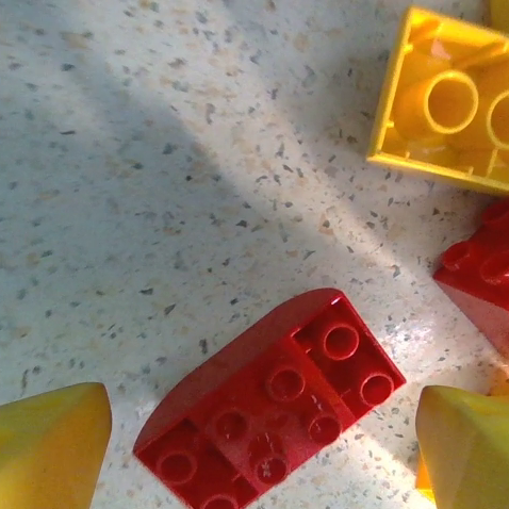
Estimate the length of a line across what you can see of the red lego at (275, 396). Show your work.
True size ~ 5.7 cm
Endpoints: (164, 482), (366, 327)
Size in the image = sqrt((366 - 164)**2 + (482 - 327)**2) = 255 px
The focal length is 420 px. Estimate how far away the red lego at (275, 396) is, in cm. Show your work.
Distance from the camera = focal length * true size / size in the image = 420 * 5.7 / 255 = 9.4 cm
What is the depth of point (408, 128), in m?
0.094
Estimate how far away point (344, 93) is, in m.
0.109
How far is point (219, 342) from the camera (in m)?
0.116
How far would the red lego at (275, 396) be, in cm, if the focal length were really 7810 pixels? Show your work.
Distance from the camera = focal length * true size / size in the image = 7810 * 5.7 / 255 = 174.6 cm
